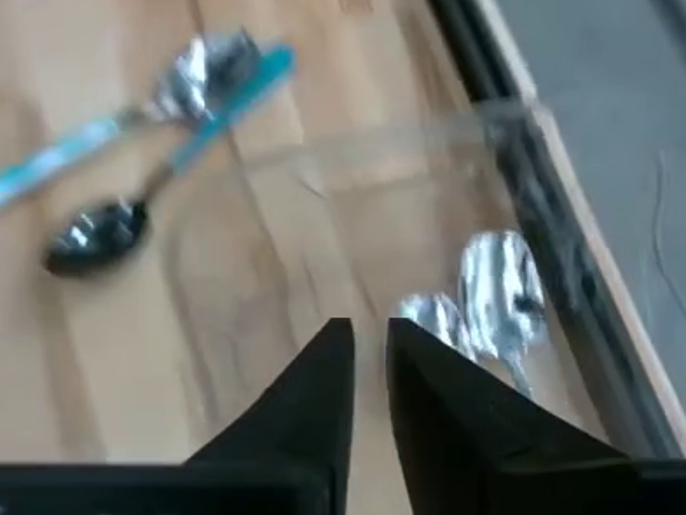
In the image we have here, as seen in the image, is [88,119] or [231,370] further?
[88,119]

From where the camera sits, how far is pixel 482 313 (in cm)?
27.0

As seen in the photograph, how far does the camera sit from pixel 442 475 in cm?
7.7

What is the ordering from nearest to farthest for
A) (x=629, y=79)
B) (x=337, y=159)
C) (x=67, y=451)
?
(x=67, y=451)
(x=337, y=159)
(x=629, y=79)

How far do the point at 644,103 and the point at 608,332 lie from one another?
49.24 inches

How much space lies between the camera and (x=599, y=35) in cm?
137.2

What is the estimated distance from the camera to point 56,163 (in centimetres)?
27.2

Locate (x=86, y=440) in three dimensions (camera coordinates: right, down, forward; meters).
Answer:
(-0.111, 0.079, 0.242)

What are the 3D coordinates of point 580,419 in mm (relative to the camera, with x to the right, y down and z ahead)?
(110, 75, 266)

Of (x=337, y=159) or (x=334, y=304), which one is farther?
(x=337, y=159)

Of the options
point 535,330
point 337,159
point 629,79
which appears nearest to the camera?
point 535,330

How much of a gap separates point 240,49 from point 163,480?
290 mm

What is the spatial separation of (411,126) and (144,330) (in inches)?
6.89

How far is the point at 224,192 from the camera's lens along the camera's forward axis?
0.288 meters

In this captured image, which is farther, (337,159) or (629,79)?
(629,79)

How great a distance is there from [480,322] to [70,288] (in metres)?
0.194

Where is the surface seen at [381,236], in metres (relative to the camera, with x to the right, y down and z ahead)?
(0.019, -0.011, 0.289)

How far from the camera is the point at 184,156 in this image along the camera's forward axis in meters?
0.289

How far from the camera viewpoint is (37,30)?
308 mm

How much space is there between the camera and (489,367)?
26.9 centimetres

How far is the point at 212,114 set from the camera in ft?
0.961

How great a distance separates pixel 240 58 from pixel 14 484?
287 mm

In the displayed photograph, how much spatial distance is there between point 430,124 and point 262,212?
0.106 m
